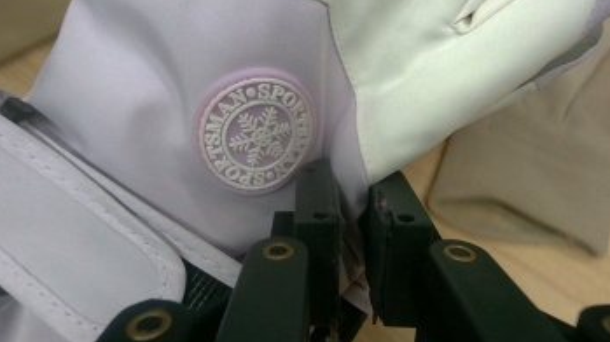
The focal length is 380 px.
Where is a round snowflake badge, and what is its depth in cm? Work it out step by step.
Pixel: (256, 133)
Edges: (222, 180), (289, 80)
Size in pixels = √((289 − 222)² + (180 − 80)²) = 120 px
True size ≈ 2.8 cm
Distance from the camera = focal length × true size ÷ size in pixels = 380 × 2.8 ÷ 120 = 8.9 cm
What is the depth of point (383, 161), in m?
0.092
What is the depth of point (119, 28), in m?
0.082
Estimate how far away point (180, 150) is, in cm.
8.8
